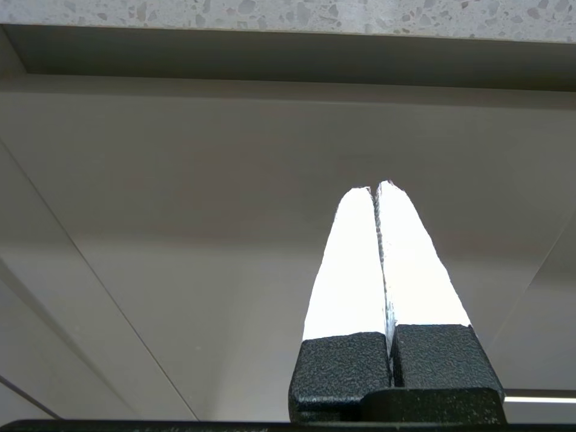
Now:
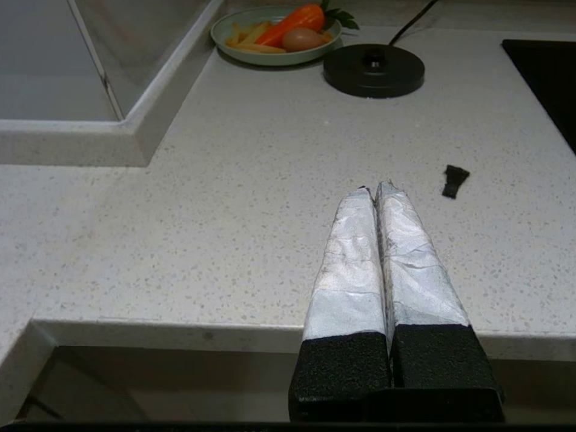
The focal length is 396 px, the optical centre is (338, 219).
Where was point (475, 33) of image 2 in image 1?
out of view
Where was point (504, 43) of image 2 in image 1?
out of view
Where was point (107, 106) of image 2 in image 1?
out of view
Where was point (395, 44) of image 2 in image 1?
out of view
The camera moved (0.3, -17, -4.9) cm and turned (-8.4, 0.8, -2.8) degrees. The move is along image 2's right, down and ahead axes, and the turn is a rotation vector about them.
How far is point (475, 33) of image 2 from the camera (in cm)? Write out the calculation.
Match in image 1: out of view, so can't triangulate
Estimated depth: about 66.6 cm
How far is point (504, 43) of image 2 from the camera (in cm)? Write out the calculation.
Match in image 1: out of view, so can't triangulate
Estimated depth: about 62.8 cm
